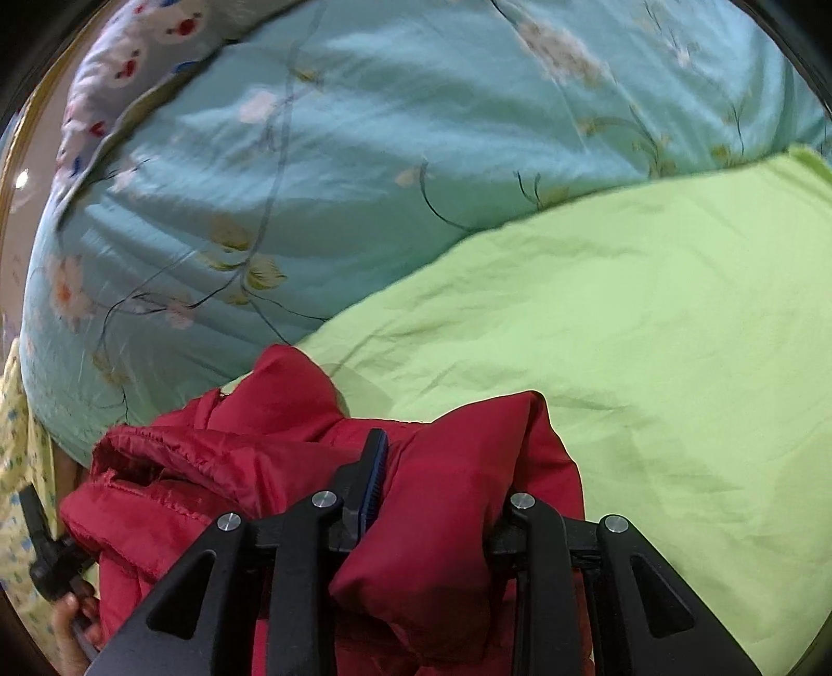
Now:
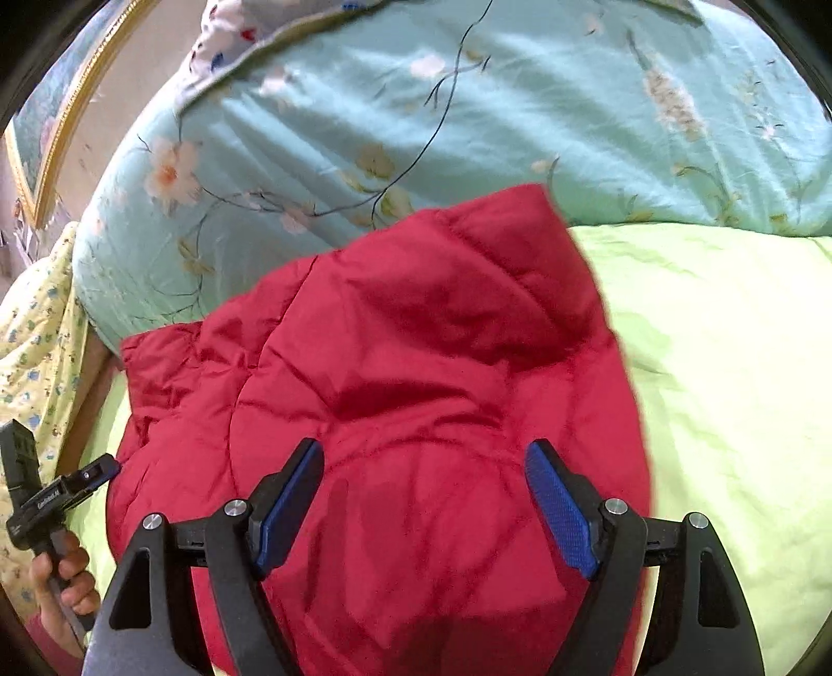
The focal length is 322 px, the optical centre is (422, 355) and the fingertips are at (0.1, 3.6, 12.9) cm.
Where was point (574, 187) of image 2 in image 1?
[457, 188]
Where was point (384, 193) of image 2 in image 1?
[247, 264]
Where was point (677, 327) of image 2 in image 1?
[625, 331]
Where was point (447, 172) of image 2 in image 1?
[303, 220]
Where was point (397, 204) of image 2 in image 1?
[263, 272]
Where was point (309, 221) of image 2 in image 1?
[191, 312]
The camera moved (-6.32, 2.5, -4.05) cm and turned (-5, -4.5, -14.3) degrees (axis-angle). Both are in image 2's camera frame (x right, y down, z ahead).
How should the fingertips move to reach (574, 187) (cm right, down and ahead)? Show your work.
In image 1: (457, 188)
Lens distortion: too large to triangulate
Depth by eye ≈ 23.1 cm
Right of the camera ≈ 13.4 cm
Down from the camera ≈ -14.8 cm
From the fingertips = (right, down, depth) - fingertips = (13.4, -14.8, 23.1) - (0.1, 3.6, 12.9) = (13.3, -18.4, 10.2) cm
Would closing now pinch that exact spot? no
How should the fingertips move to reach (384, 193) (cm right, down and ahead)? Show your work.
In image 1: (247, 264)
Lens distortion: too large to triangulate
Depth by eye ≈ 26.3 cm
Right of the camera ≈ -3.4 cm
Down from the camera ≈ -14.7 cm
From the fingertips = (right, down, depth) - fingertips = (-3.4, -14.7, 26.3) - (0.1, 3.6, 12.9) = (-3.5, -18.3, 13.4) cm
Would closing now pinch that exact spot? no
